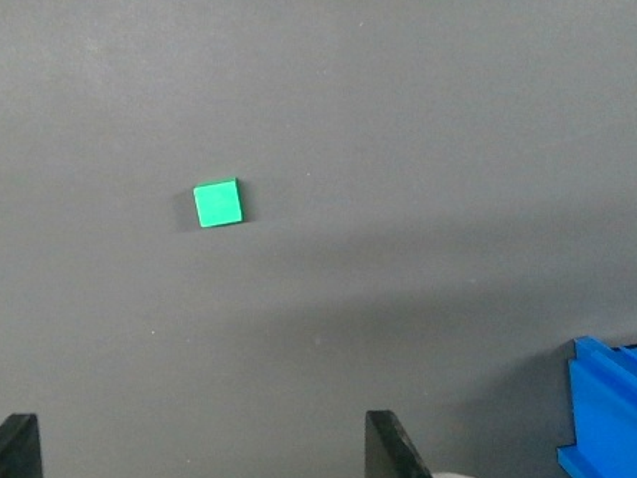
range to the green cube seen at <217, 203> from gripper tips (cm)	34
